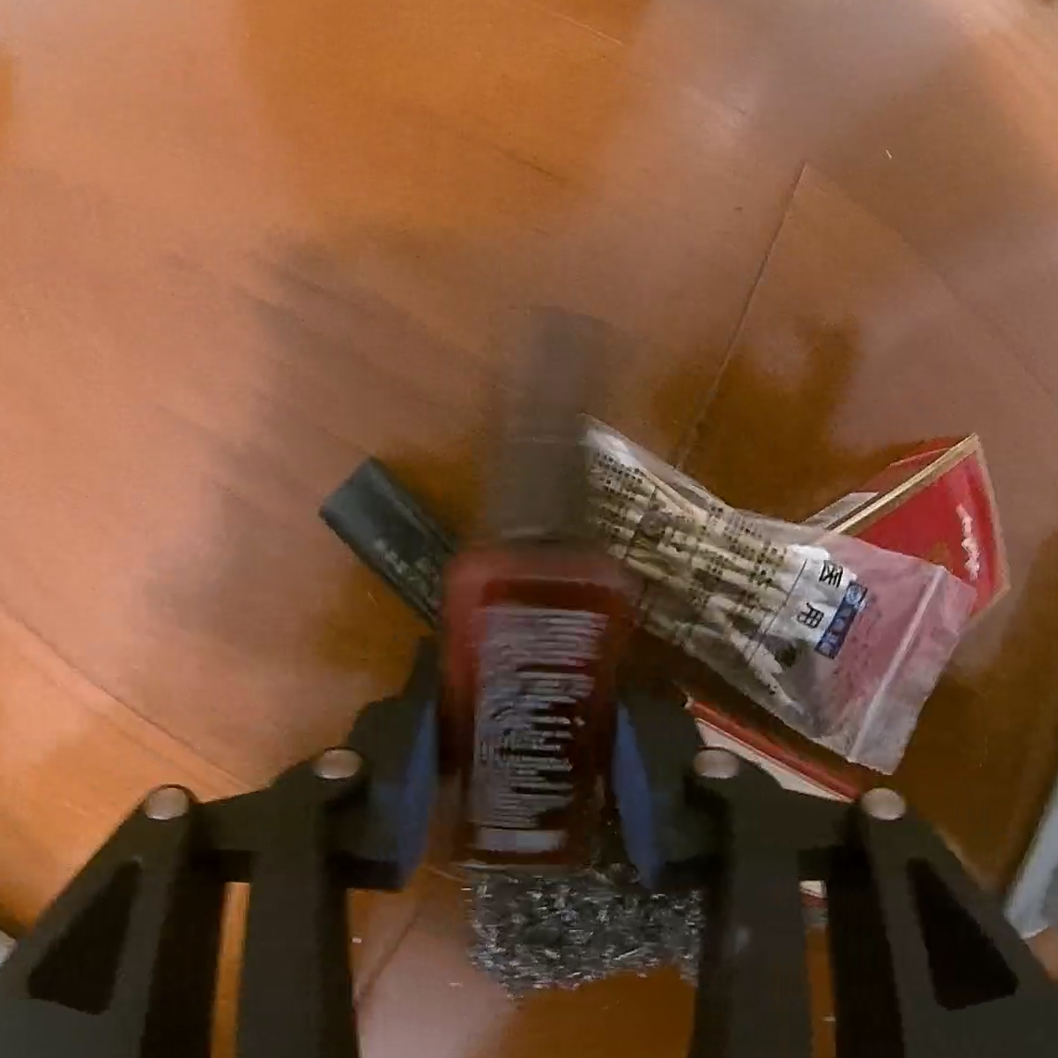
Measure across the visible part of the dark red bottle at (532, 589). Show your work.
True size: about 3.3 cm
Edge pixels: (444, 589), (634, 589)
Size in pixels = 634 - 444 = 190 px
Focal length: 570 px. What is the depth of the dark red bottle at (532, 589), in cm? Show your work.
Distance from the camera = focal length * true size / size in pixels = 570 * 3.3 / 190 = 9.9 cm
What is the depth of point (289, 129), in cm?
14.5
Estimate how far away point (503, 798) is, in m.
0.097
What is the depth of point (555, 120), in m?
0.155
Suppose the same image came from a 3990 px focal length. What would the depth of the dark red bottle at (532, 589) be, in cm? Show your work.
Distance from the camera = focal length * true size / size in pixels = 3990 * 3.3 / 190 = 69.3 cm
